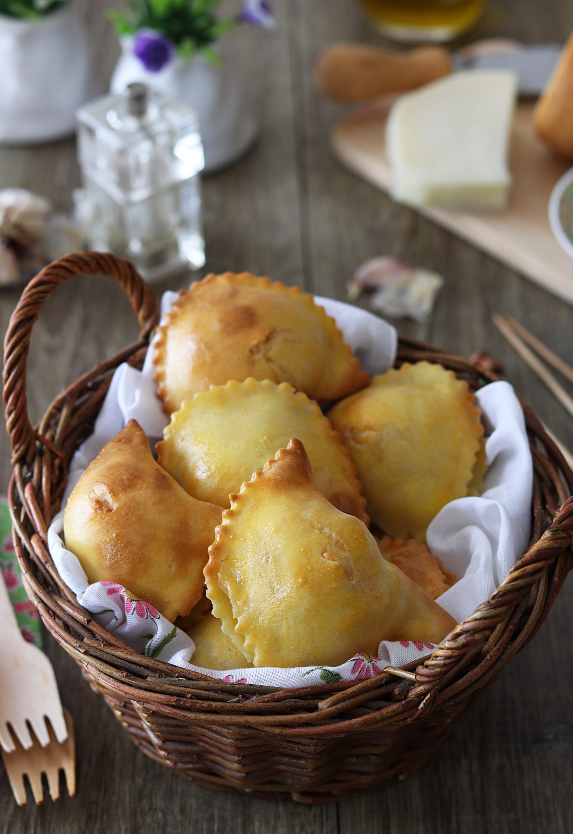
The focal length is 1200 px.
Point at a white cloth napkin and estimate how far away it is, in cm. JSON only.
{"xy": [449, 533], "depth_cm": 55.3}
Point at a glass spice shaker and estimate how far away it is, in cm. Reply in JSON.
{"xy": [141, 180], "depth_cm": 73.3}
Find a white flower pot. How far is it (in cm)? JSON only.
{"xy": [200, 96], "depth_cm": 80.4}
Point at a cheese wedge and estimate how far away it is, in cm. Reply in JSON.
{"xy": [453, 142], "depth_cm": 80.3}
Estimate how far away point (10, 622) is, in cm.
57.3
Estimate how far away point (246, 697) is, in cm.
47.7
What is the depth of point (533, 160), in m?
0.84
